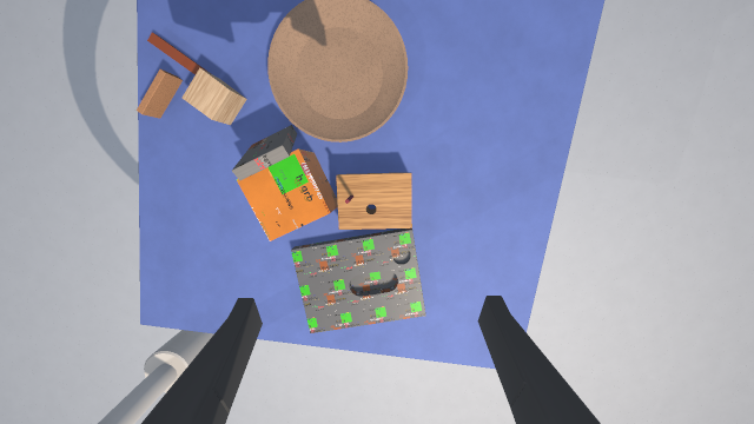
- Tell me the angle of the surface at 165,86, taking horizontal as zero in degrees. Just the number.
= 89
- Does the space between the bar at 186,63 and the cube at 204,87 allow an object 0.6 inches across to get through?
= nope
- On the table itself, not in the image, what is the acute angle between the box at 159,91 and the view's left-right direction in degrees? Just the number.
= 53
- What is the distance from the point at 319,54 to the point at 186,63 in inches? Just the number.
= 8.4
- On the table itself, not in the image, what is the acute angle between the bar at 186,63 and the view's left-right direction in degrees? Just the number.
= 36
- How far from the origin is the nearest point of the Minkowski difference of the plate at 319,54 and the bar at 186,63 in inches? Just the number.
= 3.8
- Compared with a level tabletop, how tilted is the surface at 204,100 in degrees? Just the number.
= 0
